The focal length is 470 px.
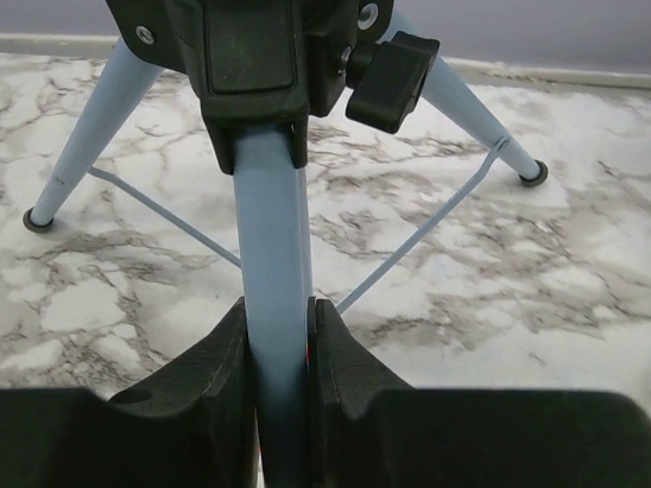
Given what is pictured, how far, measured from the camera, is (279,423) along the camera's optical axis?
0.352 feet

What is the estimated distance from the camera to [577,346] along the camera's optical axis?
12.15 inches

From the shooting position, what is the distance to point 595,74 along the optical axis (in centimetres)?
43.0

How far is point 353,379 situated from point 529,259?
29.4cm

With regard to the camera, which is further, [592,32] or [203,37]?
[592,32]

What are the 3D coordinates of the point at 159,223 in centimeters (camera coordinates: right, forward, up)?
(-12.8, 35.4, 1.5)

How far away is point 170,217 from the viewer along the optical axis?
0.353m

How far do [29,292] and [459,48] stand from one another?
41.9cm

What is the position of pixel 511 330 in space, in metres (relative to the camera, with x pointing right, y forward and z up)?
(0.124, 0.313, -0.058)

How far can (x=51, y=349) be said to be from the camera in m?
0.305

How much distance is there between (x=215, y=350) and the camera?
0.315ft

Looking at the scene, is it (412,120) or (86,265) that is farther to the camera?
(412,120)

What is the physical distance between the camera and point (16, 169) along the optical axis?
1.246 feet

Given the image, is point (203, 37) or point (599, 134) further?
point (599, 134)

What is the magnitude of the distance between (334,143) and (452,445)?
374 mm

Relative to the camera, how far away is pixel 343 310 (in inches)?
12.58

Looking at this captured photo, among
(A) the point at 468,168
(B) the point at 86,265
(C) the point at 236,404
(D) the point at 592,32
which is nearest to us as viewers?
(C) the point at 236,404

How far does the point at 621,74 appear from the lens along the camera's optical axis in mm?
429

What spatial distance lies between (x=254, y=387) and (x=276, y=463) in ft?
0.074

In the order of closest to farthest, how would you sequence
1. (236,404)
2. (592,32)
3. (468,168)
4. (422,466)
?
(422,466) < (236,404) < (468,168) < (592,32)

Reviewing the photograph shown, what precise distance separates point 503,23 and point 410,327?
285 mm

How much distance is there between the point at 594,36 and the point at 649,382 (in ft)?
0.965

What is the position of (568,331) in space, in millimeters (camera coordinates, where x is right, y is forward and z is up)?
(162, 313, -59)
